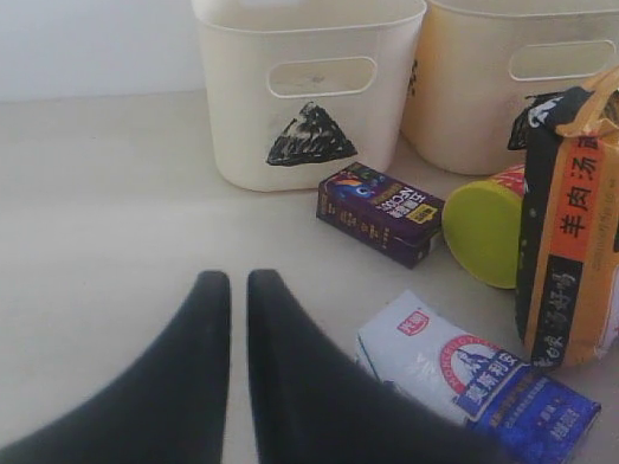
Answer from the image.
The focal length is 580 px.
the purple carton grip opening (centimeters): 5
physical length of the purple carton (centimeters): 9
